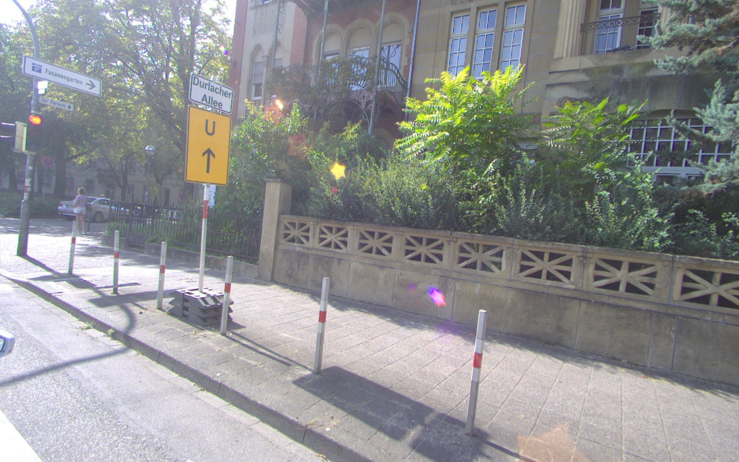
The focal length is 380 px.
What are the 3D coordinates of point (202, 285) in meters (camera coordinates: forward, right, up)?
(6.96, -3.10, -0.78)

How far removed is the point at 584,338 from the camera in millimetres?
5092

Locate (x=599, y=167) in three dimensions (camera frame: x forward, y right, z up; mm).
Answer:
(5680, 3411, 1068)

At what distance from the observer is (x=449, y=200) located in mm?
6530

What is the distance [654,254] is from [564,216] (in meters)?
1.19

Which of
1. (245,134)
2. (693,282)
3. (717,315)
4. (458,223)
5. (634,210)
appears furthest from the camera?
(245,134)

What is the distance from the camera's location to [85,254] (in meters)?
9.37

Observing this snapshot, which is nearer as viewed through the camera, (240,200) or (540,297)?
(540,297)

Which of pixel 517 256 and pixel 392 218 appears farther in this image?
pixel 392 218

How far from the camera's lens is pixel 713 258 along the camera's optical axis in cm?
475

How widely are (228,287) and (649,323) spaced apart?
6.53 metres

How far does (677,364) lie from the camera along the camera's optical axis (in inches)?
181

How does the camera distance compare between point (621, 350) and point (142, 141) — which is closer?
point (621, 350)

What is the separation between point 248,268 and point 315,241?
72.9 inches

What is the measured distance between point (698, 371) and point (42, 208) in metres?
29.7

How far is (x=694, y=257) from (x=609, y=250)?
4.50ft

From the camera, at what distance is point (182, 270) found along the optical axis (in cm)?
839

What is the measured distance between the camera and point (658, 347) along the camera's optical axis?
469 centimetres

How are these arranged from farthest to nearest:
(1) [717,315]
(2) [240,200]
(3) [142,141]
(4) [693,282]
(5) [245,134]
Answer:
(3) [142,141], (2) [240,200], (5) [245,134], (4) [693,282], (1) [717,315]

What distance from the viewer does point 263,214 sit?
8371 millimetres

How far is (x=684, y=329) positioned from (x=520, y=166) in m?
3.06

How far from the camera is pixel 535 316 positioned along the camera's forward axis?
17.6 ft

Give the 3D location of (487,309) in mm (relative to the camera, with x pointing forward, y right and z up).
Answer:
(5702, 1740, -981)
